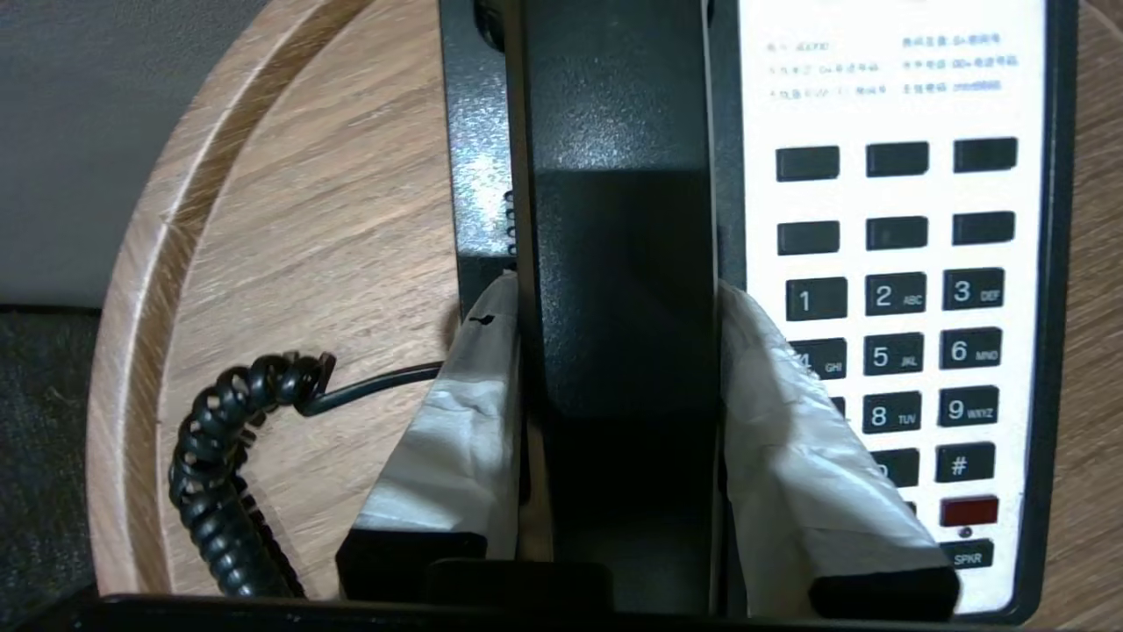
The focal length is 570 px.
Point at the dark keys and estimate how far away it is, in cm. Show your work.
Location: (886, 298)
Endpoints: (866, 295), (925, 291)
Size in pixels = √((925 − 866)² + (295 − 291)²) = 59 px
Real size ≈ 1.5 cm
Depth = focal length × real size ÷ size in pixels = 570 × 1.5 ÷ 59 = 14.5 cm
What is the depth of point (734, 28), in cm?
13.2
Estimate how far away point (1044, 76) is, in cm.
13.7
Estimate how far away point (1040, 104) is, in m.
0.14
